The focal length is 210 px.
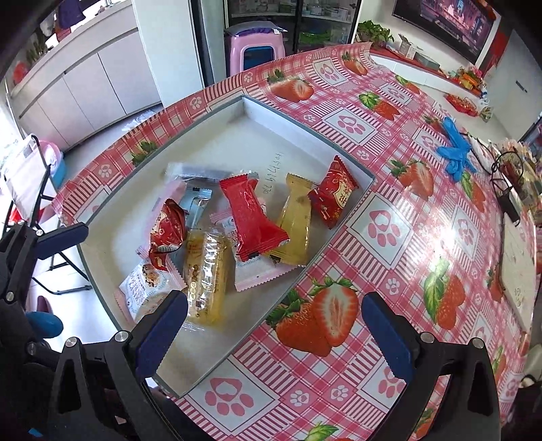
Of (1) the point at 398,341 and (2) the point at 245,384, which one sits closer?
(1) the point at 398,341

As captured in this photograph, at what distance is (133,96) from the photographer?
87.2 cm

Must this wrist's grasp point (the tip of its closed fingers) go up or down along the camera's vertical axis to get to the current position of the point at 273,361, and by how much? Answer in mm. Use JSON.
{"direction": "down", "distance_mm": 80}

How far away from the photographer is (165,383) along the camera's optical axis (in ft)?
0.466

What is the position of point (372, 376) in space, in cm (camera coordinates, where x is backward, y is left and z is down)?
(-15.6, -10.0, 14.5)

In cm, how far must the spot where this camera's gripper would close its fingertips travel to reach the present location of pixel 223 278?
5.6

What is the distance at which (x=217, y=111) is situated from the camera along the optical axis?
0.750 ft

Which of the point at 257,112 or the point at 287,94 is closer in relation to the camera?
the point at 257,112

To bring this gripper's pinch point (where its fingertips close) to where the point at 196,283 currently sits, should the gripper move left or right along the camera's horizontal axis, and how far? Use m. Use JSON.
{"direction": "left", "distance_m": 0.065}

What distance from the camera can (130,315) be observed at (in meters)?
0.154

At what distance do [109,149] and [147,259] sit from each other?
0.142 m

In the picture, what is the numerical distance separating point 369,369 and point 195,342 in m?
0.170

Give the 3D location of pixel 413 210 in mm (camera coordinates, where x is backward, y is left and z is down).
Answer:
(-225, -181, -28)

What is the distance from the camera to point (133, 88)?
0.816 metres

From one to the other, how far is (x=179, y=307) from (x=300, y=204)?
14.1 cm

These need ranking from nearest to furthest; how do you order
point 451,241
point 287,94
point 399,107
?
point 451,241
point 287,94
point 399,107

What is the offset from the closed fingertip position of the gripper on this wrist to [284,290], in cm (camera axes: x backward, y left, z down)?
(-5.5, -0.9, 1.6)

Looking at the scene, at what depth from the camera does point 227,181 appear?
7.90 inches

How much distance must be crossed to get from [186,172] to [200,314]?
15.0 cm

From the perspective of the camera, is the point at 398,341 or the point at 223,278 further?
the point at 223,278

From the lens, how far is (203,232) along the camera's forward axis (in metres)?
0.175

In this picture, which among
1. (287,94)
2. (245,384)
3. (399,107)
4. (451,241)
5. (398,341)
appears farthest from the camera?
(399,107)

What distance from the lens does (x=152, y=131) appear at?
209mm

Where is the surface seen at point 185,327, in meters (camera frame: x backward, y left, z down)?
(-0.167, 0.081, 0.088)

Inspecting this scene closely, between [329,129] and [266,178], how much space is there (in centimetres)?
13.0

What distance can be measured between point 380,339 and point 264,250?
4.08 inches

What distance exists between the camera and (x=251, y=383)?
15.3 centimetres
